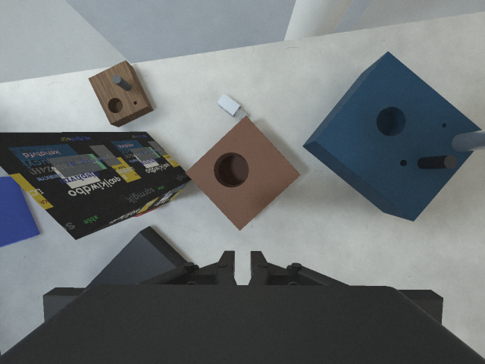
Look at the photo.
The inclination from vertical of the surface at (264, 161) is 90°.
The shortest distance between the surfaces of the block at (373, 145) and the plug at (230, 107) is 0.09 metres.
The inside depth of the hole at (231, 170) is 0.05 metres.
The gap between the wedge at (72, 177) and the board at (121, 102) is 0.02 metres.
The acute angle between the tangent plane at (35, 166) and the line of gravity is 14°.
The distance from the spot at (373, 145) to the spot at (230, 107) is 0.18 metres.
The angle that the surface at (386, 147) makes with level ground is 0°.
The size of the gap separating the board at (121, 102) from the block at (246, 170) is 0.10 metres.
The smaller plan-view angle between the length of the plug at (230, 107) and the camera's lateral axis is 37°.
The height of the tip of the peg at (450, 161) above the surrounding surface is 0.03 metres.
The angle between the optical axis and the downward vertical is 3°.
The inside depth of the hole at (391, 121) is 0.02 metres.
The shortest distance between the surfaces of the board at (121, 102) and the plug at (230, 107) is 0.09 metres.
